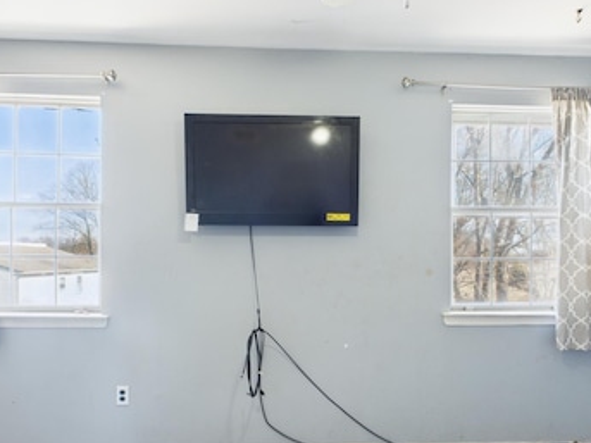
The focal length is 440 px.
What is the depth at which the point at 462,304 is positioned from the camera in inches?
112

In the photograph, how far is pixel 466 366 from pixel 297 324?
3.65ft

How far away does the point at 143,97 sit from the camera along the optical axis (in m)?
2.79

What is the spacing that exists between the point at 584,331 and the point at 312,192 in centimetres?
190

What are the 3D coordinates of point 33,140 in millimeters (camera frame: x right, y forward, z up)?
(-1639, 2878, 510)

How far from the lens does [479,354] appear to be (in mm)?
2778

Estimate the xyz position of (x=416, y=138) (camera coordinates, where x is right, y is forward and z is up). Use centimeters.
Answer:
(78, 280, 53)

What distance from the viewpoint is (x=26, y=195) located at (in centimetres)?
287

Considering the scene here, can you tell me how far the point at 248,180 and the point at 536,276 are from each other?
201cm

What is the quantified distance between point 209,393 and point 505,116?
2617mm

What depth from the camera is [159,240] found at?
2786mm

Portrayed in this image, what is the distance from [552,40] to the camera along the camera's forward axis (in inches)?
103

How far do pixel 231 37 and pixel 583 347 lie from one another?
113 inches

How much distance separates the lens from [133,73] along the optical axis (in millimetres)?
2794

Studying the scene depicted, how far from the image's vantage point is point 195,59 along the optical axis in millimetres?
2792

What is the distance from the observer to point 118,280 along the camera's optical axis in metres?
2.78

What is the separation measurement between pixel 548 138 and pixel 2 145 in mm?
3520

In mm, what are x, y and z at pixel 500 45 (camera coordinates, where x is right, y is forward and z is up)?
(1277, 2697, 1089)
